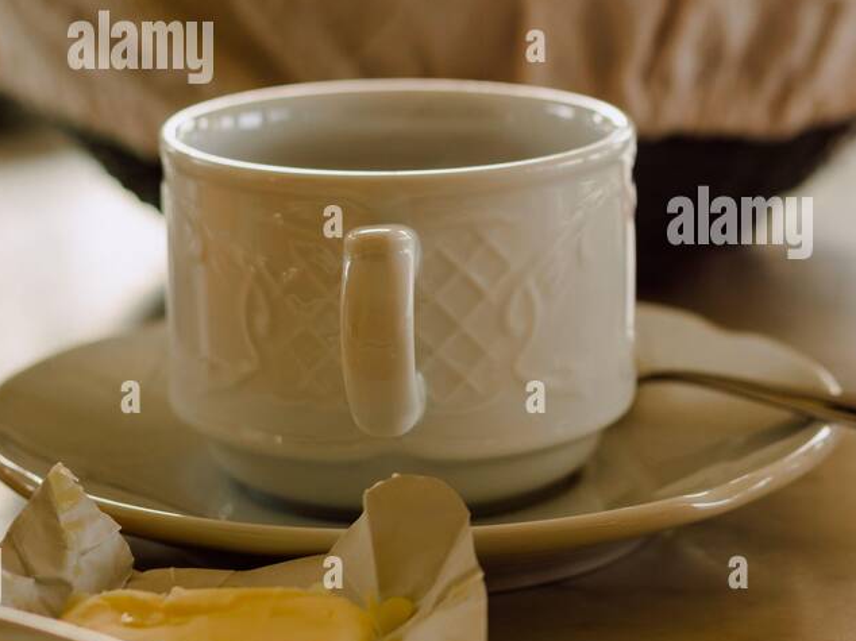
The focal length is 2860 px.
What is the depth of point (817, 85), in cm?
65.0
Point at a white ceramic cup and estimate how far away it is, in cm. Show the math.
Position in the image: (400, 284)
Opposite edges: (168, 280), (632, 284)
Size in the image = √((632 - 168)² + (284 - 280)²) = 464 px
Real size ≈ 7.8 cm
Depth = focal length · real size / size in the image = 2860 · 7.8 / 464 = 48.1 cm
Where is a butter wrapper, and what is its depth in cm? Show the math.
Position in the image: (353, 570)
Opposite edges: (2, 545), (486, 594)
Size in the image = √((486 - 2)² + (594 - 545)²) = 486 px
Real size ≈ 7.5 cm
Depth = focal length · real size / size in the image = 2860 · 7.5 / 486 = 44.1 cm
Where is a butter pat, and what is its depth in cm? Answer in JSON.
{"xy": [243, 636], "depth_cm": 42.0}
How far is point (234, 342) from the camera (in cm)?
48.1
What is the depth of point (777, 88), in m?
0.646
